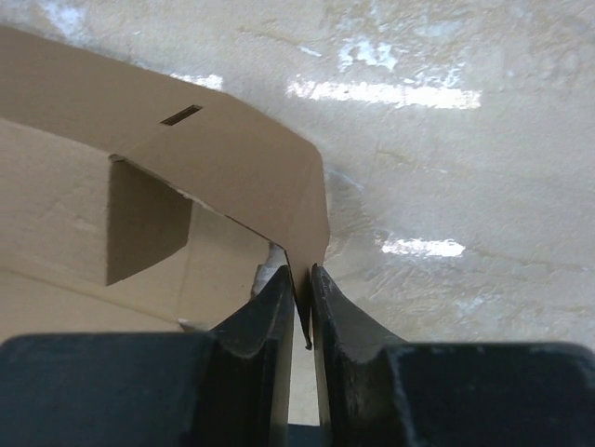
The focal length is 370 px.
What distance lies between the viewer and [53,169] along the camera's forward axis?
107mm

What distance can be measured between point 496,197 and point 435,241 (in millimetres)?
40

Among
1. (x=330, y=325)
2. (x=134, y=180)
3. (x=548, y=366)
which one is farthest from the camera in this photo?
(x=134, y=180)

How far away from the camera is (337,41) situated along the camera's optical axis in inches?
7.32

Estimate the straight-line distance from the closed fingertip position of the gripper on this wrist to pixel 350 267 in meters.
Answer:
0.069

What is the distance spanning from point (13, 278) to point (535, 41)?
32.5 cm

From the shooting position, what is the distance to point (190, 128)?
0.134m

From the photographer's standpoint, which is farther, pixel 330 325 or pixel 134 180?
pixel 134 180

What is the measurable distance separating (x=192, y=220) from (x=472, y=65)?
170mm

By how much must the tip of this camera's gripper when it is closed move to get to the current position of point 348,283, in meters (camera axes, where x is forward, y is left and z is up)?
(0.065, -0.027, -0.014)

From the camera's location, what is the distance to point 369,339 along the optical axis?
7.5 centimetres

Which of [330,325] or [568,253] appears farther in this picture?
[568,253]

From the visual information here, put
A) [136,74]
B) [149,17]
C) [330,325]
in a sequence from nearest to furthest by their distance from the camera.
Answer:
[330,325] < [136,74] < [149,17]

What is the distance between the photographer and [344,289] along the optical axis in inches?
4.44

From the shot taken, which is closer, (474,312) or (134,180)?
(134,180)

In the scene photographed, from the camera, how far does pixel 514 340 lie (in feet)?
0.109

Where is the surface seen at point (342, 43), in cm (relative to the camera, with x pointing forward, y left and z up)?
(18.6, -1.9, 9.5)

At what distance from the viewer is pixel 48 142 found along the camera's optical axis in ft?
0.341

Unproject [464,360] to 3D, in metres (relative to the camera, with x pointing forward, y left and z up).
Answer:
(0.032, -0.014, -0.012)

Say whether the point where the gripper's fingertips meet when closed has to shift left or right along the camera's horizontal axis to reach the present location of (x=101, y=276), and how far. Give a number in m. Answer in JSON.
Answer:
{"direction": "left", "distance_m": 0.067}

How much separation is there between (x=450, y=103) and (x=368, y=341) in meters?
0.157

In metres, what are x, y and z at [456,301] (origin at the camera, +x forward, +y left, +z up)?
(0.213, -0.088, -0.042)

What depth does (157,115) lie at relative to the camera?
0.435 feet

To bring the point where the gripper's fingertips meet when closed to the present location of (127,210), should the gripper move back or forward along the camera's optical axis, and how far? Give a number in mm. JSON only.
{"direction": "back", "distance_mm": 29}

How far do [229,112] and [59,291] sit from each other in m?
0.163

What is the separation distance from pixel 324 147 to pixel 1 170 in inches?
5.46

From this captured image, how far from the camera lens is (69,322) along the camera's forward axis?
0.231 m
